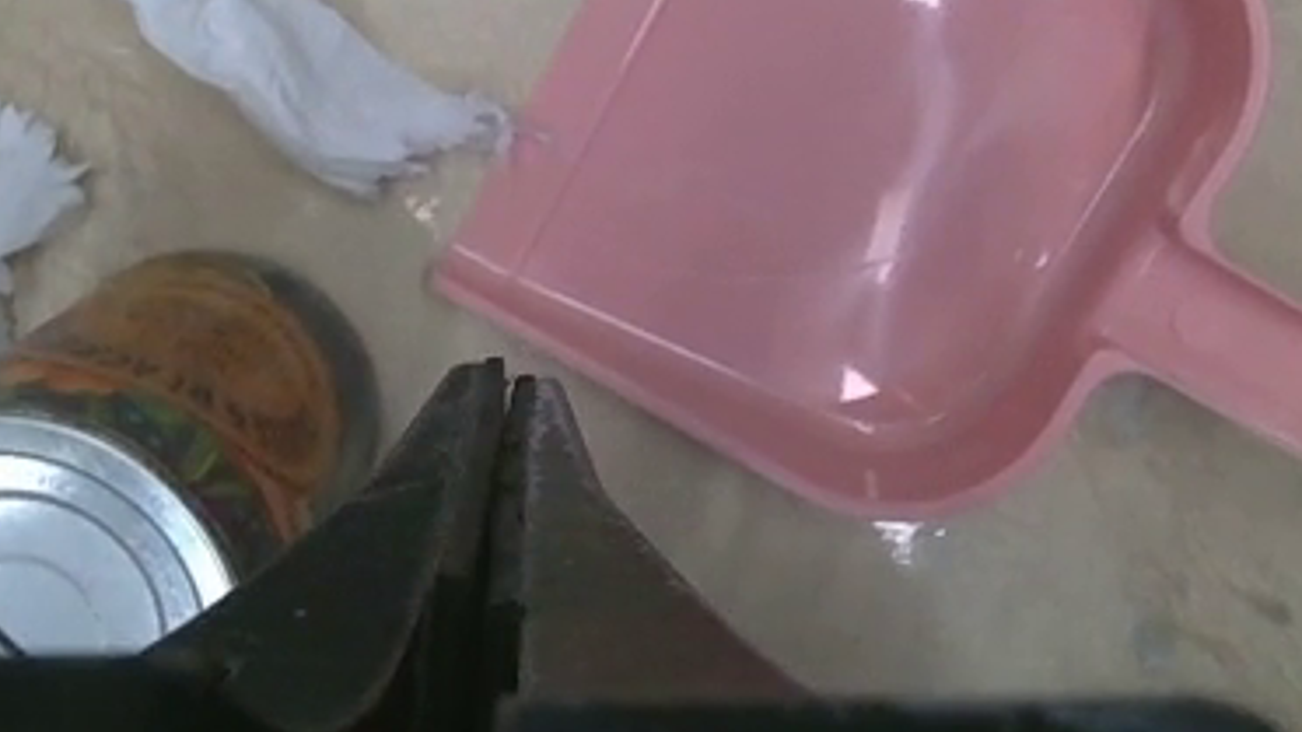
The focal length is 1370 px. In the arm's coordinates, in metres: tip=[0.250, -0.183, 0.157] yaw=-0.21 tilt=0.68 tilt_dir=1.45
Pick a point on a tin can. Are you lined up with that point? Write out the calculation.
Tin can: pixel (89, 464)
Spot straight below the gripper: (587, 176)
Gap right in the image ≈ -0.065 m
Gap up in the image ≈ -0.025 m
Image right, in the arm's axes = (cos(yaw), sin(yaw)) = (cos(-0.21), sin(-0.21)) = (0.978, -0.208)
Image up, in the arm's axes = (-sin(yaw), cos(yaw)) = (0.208, 0.978)
Move = gap right × image right + gap up × image up = -0.065 × (0.978, -0.208) + (-0.025) × (0.208, 0.978) = (-0.069, -0.011) m
Target = tip + move = (0.250, -0.183) + (-0.069, -0.011) = (0.181, -0.194) m
Length of the move = √((-0.069)² + (-0.011)²) = 0.070 m
Lined up (within 0.02 m)? 0.070 ≥ 0.02, so no
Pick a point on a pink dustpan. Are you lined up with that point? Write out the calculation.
Pink dustpan: pixel (894, 166)
Spot straight below the gripper: (587, 176)
Gap right in the image ≈ 0.065 m
Gap up in the image ≈ 0.003 m
Image right, in the arm's axes = (cos(yaw), sin(yaw)) = (cos(-0.21), sin(-0.21)) = (0.978, -0.208)
Image up, in the arm's axes = (-sin(yaw), cos(yaw)) = (0.208, 0.978)
Move = gap right × image right + gap up × image up = 0.065 × (0.978, -0.208) + 0.003 × (0.208, 0.978) = (0.064, -0.011) m
Target = tip + move = (0.250, -0.183) + (0.064, -0.011) = (0.314, -0.194) m
Length of the move = √(0.064² + (-0.011)²) = 0.065 m
Lined up (within 0.02 m)? 0.065 ≥ 0.02, so no
